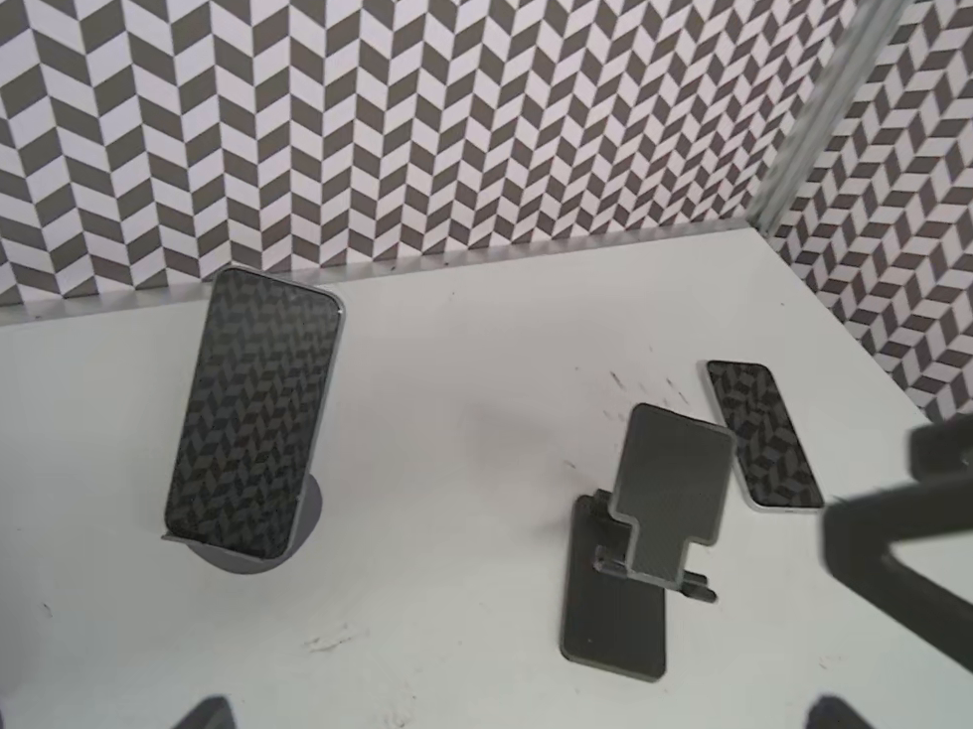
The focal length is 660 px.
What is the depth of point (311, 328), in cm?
37.9
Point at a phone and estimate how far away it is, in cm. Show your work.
Pixel: (253, 409)
Edges: (222, 549), (283, 280)
Size in the image = √((283 - 222)² + (549 - 280)²) = 276 px
Actual size ≈ 15.2 cm
Depth = focal length · actual size / size in the image = 660 · 15.2 / 276 = 36.3 cm
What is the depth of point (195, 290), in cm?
56.5
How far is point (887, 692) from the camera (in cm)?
46.9
